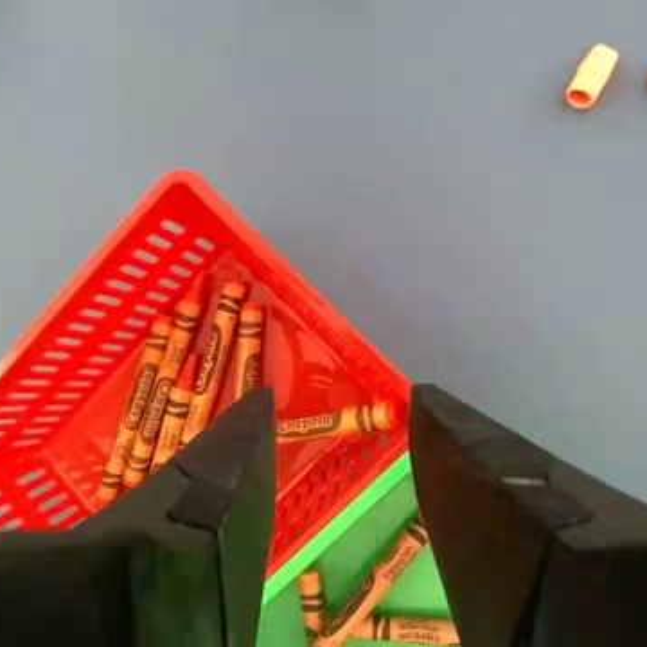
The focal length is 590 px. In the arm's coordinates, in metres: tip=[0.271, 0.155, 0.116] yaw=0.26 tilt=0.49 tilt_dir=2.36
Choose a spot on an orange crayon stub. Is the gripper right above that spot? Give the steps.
Orange crayon stub: pixel (159, 331)
Spot straight below the gripper: (386, 393)
Gap right in the image ~ -0.094 m
Gap up in the image ~ 0.021 m
Image right, in the arm's axes = (cos(yaw), sin(yaw)) = (cos(0.26), sin(0.26)) = (0.966, 0.257)
Image up, in the arm's axes = (-sin(yaw), cos(yaw)) = (-0.257, 0.966)
Move = gap right * image right + gap up * image up = -0.094 * (0.966, 0.257) + 0.021 * (-0.257, 0.966) = (-0.096, -0.004) m
Target = tip + move = (0.271, 0.155) + (-0.096, -0.004) = (0.175, 0.151) m
Distance to move = sqrt((-0.096)**2 + (-0.004)**2) = 0.096 m
Lined up (within 0.02 m)? 0.096 >= 0.02, so no
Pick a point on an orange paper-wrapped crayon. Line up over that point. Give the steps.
Orange paper-wrapped crayon: pixel (371, 593)
Spot straight below the gripper: (386, 393)
Gap right in the image ~ -0.009 m
Gap up in the image ~ -0.074 m
Image right, in the arm's axes = (cos(yaw), sin(yaw)) = (cos(0.26), sin(0.26)) = (0.966, 0.257)
Image up, in the arm's axes = (-sin(yaw), cos(yaw)) = (-0.257, 0.966)
Move = gap right * image right + gap up * image up = -0.009 * (0.966, 0.257) + (-0.074) * (-0.257, 0.966) = (0.010, -0.074) m
Target = tip + move = (0.271, 0.155) + (0.010, -0.074) = (0.281, 0.081) m
Distance to move = sqrt(0.010**2 + (-0.074)**2) = 0.075 m
Already lined up (within 0.02 m)? 0.075 >= 0.02, so no
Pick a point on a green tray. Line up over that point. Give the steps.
Green tray: pixel (354, 558)
Spot straight below the gripper: (386, 393)
Gap right in the image ~ -0.016 m
Gap up in the image ~ -0.065 m
Image right, in the arm's axes = (cos(yaw), sin(yaw)) = (cos(0.26), sin(0.26)) = (0.966, 0.257)
Image up, in the arm's axes = (-sin(yaw), cos(yaw)) = (-0.257, 0.966)
Move = gap right * image right + gap up * image up = -0.016 * (0.966, 0.257) + (-0.065) * (-0.257, 0.966) = (0.001, -0.067) m
Target = tip + move = (0.271, 0.155) + (0.001, -0.067) = (0.272, 0.088) m
Distance to move = sqrt(0.001**2 + (-0.067)**2) = 0.067 m
Already lined up (within 0.02 m)? 0.067 >= 0.02, so no
